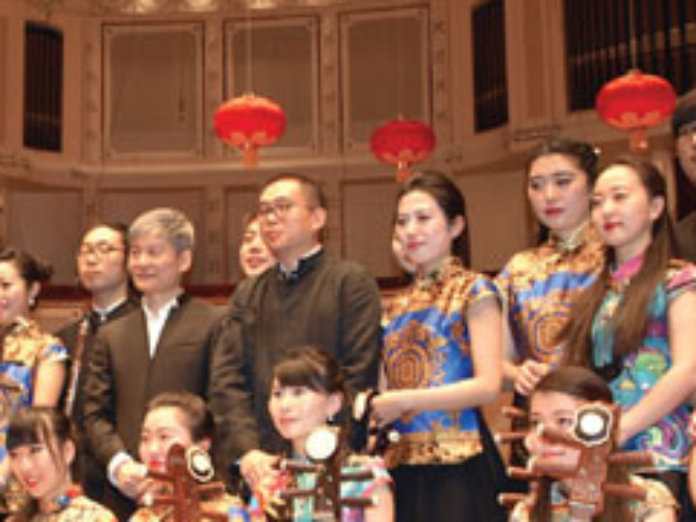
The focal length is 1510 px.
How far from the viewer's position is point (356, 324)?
150 inches

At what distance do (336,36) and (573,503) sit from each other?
12.0 m

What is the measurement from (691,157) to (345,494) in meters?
1.32

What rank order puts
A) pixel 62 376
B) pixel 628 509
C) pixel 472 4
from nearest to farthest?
pixel 628 509
pixel 62 376
pixel 472 4

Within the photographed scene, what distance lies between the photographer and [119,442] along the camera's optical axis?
4203mm

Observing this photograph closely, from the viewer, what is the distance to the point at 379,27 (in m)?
14.5

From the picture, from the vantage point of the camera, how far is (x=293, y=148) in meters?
14.5

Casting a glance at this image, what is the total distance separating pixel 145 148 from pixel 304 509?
11.5 meters

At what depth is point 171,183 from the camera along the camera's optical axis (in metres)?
14.5

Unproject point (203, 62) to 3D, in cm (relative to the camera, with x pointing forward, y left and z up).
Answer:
(1465, 140, 192)

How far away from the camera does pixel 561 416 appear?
9.96ft

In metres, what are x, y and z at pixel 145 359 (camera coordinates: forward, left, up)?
(4.40, 0.59, -0.29)

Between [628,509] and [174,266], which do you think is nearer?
[628,509]

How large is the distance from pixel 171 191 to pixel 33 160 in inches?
54.0

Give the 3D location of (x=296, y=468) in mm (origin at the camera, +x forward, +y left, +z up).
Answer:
(3302, 114, -456)

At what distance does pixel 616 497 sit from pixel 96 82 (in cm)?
1214

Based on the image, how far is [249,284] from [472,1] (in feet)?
34.3

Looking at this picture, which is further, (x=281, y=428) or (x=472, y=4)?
(x=472, y=4)

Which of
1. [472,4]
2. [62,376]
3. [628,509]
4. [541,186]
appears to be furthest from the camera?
[472,4]

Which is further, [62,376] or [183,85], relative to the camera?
[183,85]

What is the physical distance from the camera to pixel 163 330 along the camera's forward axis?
14.5 ft

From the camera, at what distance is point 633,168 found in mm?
3572

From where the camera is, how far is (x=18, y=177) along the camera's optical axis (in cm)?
1405
